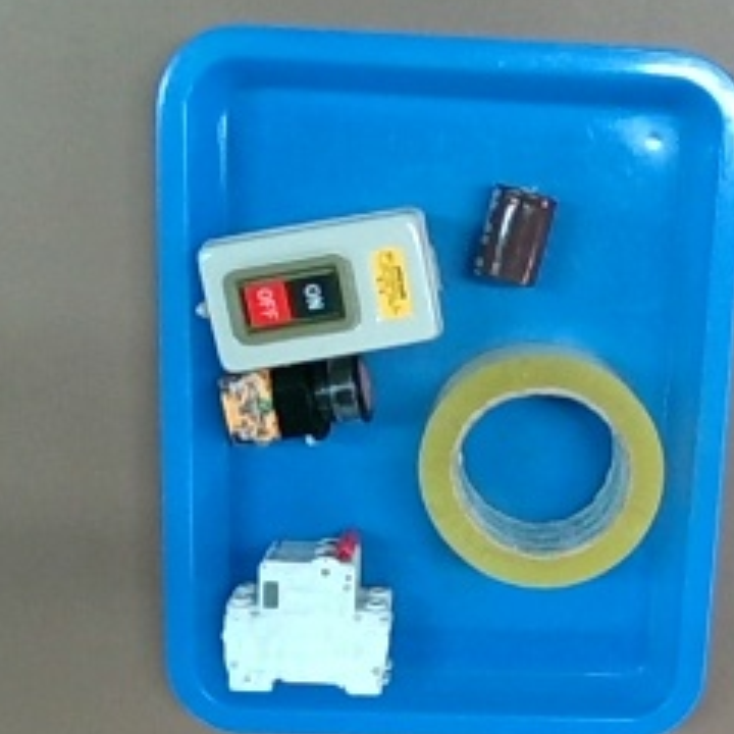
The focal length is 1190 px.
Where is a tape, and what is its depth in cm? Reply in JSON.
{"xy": [567, 552], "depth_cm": 55.4}
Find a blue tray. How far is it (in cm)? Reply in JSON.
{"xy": [282, 123], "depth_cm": 54.6}
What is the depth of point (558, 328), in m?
0.576
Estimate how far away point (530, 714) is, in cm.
59.3
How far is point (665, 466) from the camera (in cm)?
59.2
